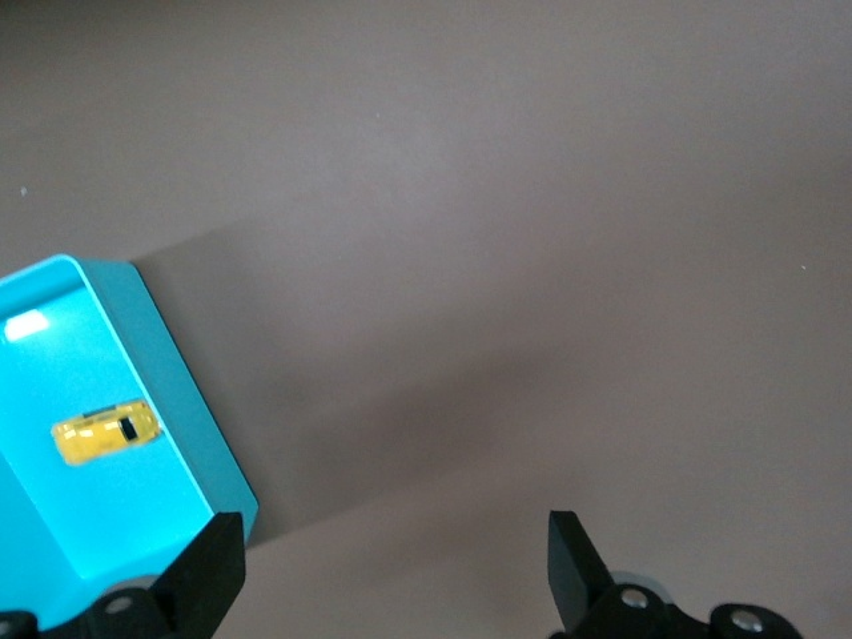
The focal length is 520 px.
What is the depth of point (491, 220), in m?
0.524
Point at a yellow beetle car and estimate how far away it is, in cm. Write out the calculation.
Pixel: (113, 429)
Edges: (100, 410), (112, 451)
Span in the image = √((112 − 100)² + (451 − 410)²) = 43 px
Actual span ≈ 4.4 cm
Depth = focal length × actual span ÷ span in the image = 520 × 4.4 ÷ 43 = 53.2 cm
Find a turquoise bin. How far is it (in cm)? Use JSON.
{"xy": [87, 345], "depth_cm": 53.3}
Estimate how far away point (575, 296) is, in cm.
54.3
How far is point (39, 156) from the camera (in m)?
0.495
